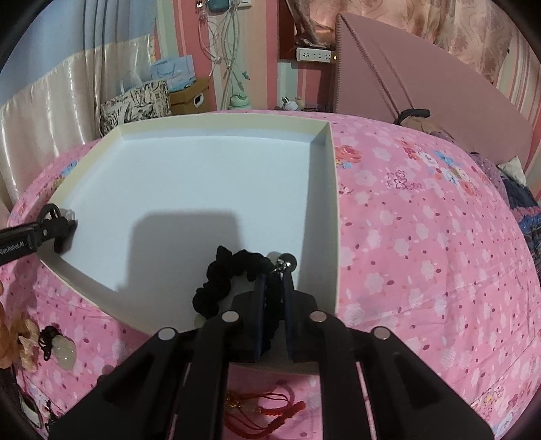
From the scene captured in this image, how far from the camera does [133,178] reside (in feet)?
0.684

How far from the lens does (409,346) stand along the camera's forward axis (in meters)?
0.100

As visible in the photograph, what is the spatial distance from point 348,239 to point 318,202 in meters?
0.041

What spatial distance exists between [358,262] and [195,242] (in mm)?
126

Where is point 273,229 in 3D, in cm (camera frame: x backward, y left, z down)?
(-16.4, -0.2, 0.6)

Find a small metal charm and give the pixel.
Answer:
(287, 262)

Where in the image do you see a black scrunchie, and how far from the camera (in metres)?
(220, 281), 0.131 metres

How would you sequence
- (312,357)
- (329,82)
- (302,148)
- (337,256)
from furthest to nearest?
1. (329,82)
2. (302,148)
3. (337,256)
4. (312,357)

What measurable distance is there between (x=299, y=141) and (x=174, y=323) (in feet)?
0.753

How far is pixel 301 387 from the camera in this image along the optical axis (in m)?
0.093

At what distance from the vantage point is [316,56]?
635mm

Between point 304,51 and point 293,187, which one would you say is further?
point 304,51

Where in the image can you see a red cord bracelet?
[267, 410]

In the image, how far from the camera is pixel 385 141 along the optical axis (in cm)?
24.3

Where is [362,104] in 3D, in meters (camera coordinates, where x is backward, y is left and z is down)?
(-0.699, -0.375, -0.483)

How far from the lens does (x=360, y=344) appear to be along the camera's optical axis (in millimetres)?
61

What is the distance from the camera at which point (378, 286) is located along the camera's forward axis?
0.430 feet

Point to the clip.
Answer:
(54, 225)

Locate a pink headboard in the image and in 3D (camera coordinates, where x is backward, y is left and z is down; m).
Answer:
(406, 78), at (-0.586, -0.575, -0.611)

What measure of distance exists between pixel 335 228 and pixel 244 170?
0.397ft

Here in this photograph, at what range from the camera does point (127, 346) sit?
4.01 inches

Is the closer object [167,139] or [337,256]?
[337,256]
